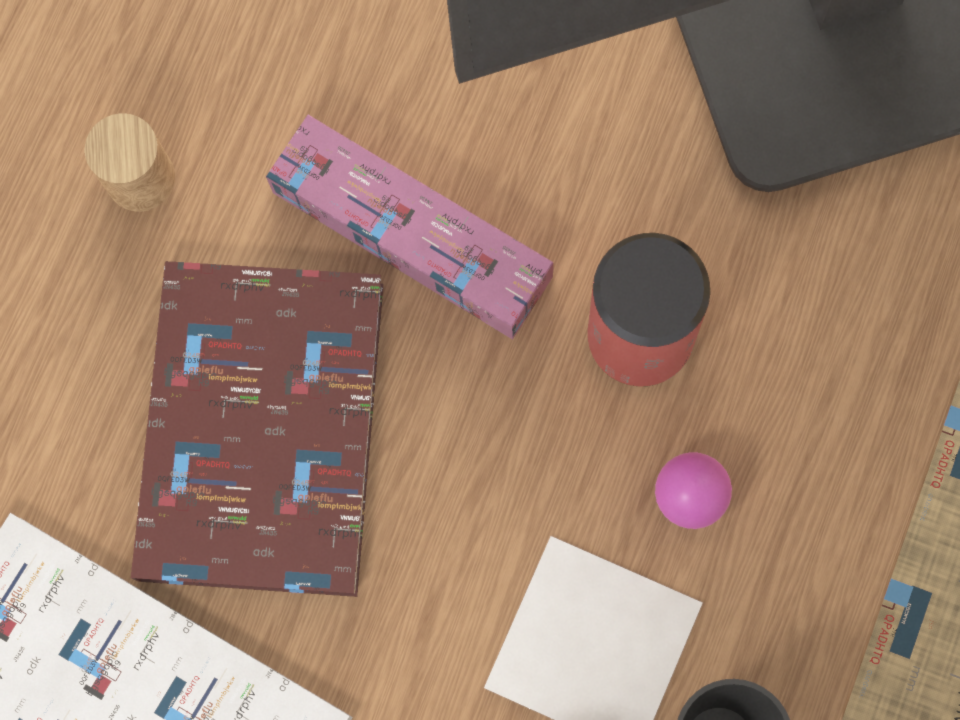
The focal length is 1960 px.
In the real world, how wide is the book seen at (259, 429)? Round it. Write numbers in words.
Fourteen centimetres.
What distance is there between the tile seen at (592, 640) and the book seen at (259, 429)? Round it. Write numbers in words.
Twenty-four centimetres.
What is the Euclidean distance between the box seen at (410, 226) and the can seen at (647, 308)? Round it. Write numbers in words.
Eighteen centimetres.
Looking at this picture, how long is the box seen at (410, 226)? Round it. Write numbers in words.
Eighteen centimetres.
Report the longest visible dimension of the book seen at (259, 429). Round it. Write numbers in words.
Twenty centimetres.
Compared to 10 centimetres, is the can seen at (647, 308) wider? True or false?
False.
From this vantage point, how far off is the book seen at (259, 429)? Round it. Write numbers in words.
One hundred nineteen centimetres.
